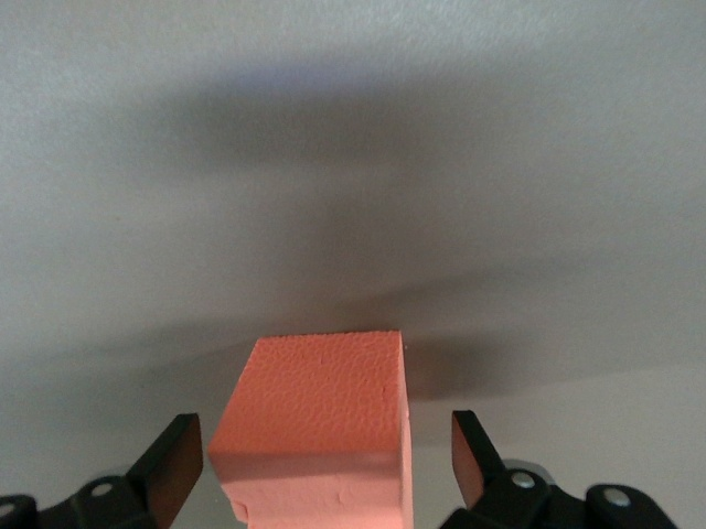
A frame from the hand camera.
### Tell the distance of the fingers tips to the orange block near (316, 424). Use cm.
The orange block near (316, 424) is 3.0 centimetres away.

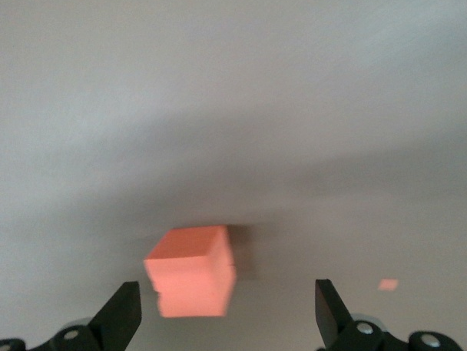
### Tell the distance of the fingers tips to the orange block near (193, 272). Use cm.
The orange block near (193, 272) is 8.8 centimetres away.

